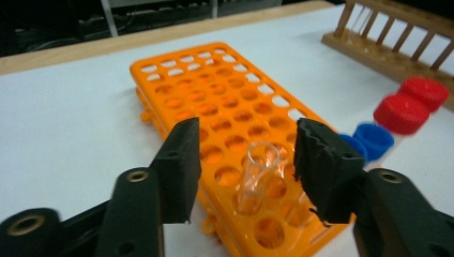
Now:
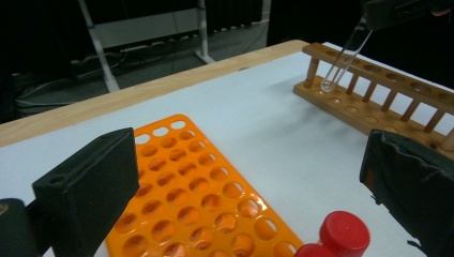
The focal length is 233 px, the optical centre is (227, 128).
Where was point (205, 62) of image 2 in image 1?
hidden
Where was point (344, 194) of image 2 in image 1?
hidden
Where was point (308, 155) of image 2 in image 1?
[340, 93]
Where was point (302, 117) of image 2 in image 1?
[331, 62]
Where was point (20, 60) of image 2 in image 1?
[24, 14]
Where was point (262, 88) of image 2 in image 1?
[291, 36]
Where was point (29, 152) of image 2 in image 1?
[68, 73]
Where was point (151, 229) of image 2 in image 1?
[209, 123]
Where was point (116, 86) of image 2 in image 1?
hidden
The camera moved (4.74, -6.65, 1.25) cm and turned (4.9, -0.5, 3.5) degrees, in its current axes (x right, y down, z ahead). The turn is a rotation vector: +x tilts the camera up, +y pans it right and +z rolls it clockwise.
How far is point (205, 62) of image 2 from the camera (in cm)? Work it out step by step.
Same point in image 1: hidden, so can't triangulate
Depth ≈ 189.3 cm
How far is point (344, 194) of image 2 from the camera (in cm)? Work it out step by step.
Same point in image 1: hidden, so can't triangulate
Depth ≈ 26.4 cm
